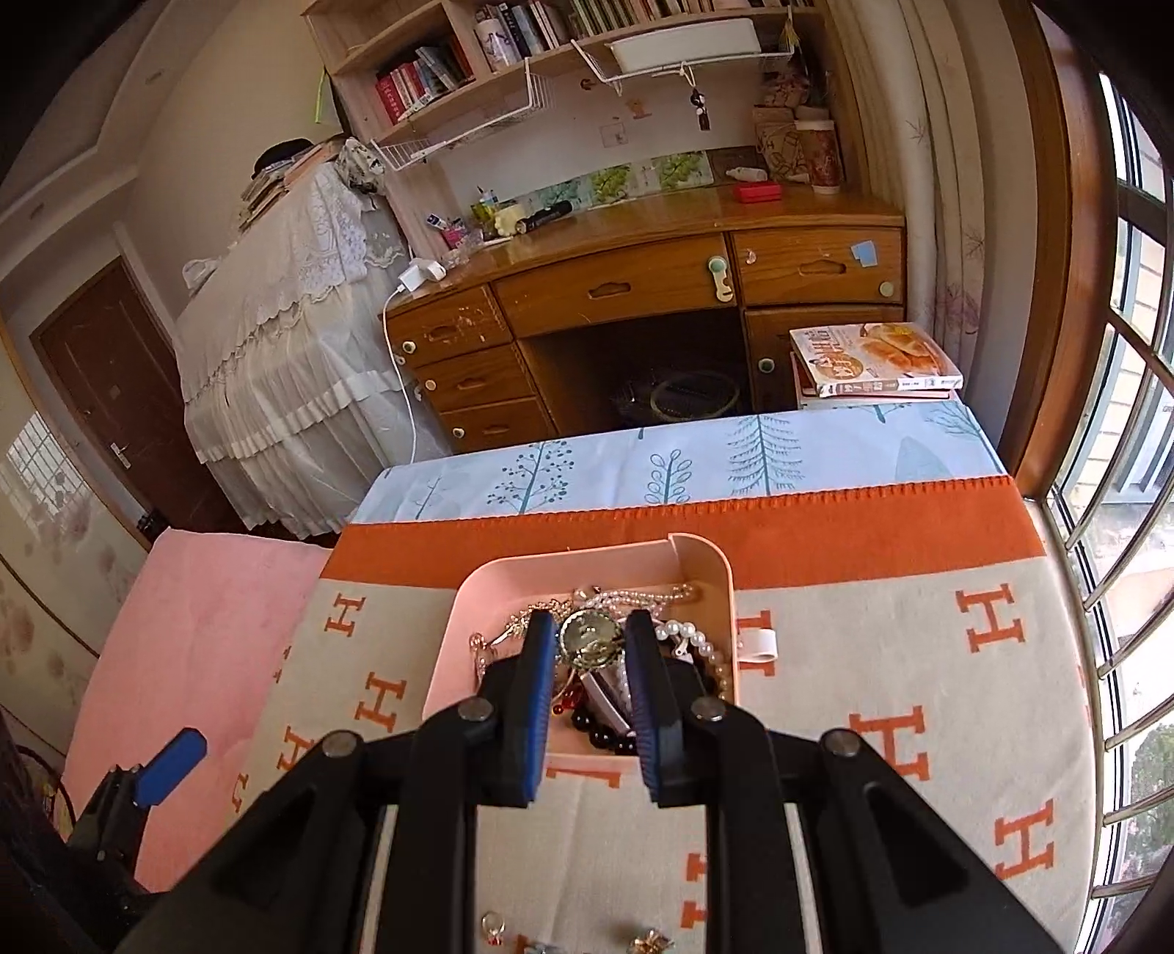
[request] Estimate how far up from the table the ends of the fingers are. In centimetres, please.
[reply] I'd estimate 14.2 centimetres.
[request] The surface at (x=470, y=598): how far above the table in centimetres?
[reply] Its height is 3.6 centimetres.
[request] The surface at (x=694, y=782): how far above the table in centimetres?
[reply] It's 17.1 centimetres up.
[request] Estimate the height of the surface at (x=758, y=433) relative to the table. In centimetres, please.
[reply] It's 0.0 centimetres up.
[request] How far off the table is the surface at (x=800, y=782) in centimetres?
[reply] Its height is 16.8 centimetres.
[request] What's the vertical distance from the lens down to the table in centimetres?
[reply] The camera is at 25.4 centimetres.
